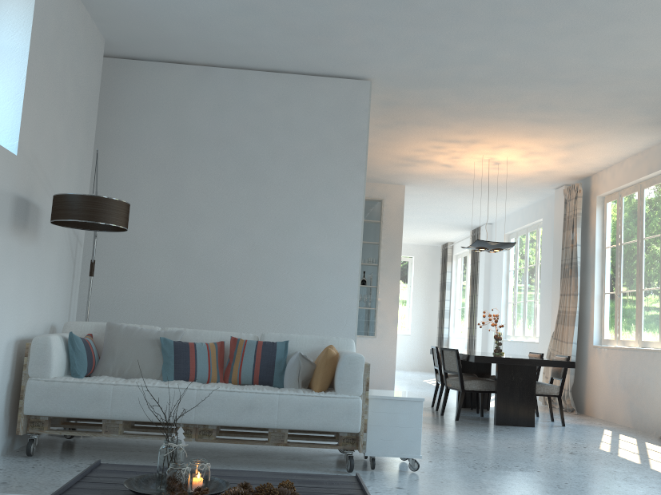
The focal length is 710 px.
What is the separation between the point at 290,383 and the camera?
4.81 m

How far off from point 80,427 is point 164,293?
1.64 m

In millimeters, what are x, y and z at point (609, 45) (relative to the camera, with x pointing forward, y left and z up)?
(5493, -2165, 1567)

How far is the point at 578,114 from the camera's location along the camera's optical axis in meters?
7.18

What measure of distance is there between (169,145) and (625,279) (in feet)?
19.0

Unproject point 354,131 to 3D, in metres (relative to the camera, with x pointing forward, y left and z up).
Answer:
(6.47, -0.22, 1.06)

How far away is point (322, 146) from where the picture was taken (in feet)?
21.1

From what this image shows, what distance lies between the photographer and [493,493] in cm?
421

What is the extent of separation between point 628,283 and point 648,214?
3.00 feet

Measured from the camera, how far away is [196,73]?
6.42m

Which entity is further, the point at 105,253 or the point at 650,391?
the point at 650,391

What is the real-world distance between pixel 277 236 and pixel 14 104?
258 centimetres

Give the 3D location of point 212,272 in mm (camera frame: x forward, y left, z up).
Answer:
(6234, 1040, -221)

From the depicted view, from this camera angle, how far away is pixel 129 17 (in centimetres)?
557

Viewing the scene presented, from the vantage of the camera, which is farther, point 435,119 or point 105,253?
point 435,119

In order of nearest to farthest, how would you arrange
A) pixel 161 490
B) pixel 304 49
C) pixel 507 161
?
pixel 161 490 → pixel 304 49 → pixel 507 161

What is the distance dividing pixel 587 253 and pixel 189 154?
5912 mm

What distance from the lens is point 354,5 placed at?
200 inches

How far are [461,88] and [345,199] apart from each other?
154cm

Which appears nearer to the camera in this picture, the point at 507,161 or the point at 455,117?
the point at 455,117

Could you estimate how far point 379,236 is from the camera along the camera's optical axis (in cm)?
1102

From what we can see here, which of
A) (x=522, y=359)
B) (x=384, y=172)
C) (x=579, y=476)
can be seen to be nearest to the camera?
(x=579, y=476)

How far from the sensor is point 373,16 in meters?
5.25
